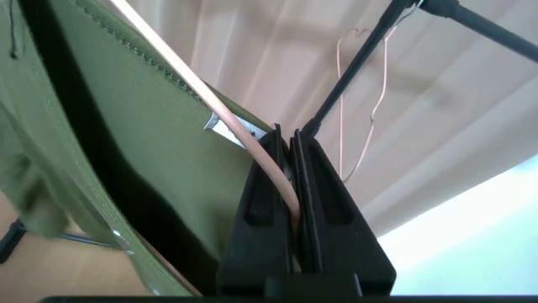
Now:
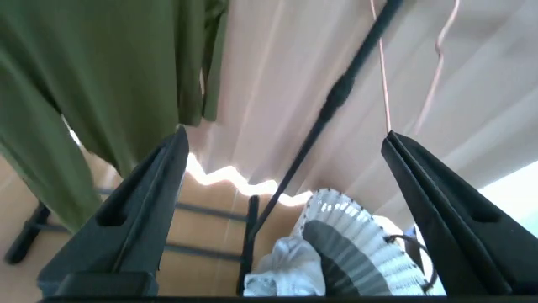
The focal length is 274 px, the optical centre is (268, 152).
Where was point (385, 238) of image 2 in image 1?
hidden
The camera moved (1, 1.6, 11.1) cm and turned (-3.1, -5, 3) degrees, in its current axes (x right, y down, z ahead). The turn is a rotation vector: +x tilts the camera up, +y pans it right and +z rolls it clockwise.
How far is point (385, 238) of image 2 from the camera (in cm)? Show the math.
Same point in image 1: hidden, so can't triangulate
Depth by eye ≈ 71.8 cm
